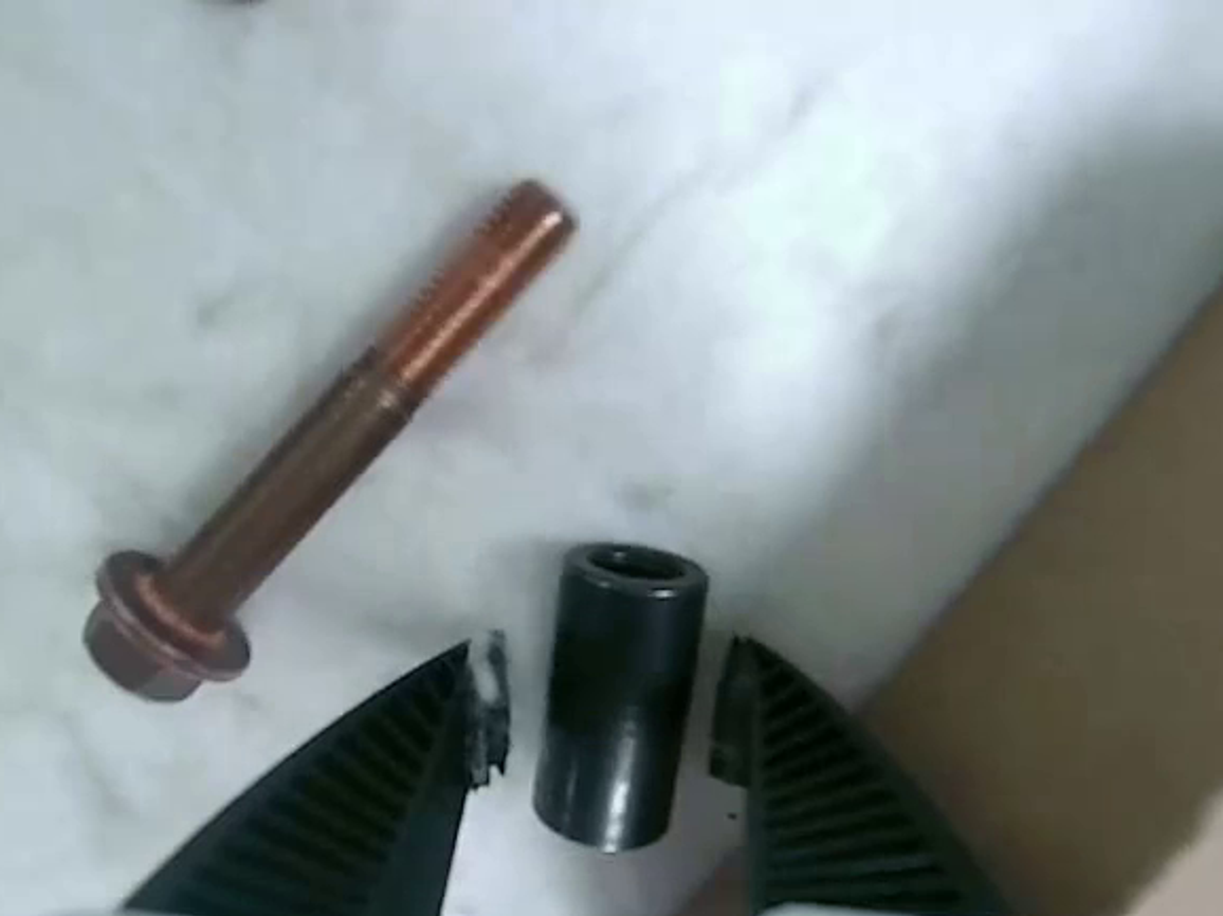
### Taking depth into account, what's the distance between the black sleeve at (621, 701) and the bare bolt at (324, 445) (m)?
0.046

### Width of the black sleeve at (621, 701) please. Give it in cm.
1.8

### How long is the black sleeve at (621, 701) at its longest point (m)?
0.038

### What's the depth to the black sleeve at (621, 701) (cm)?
11.6

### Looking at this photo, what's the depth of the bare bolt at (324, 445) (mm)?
108

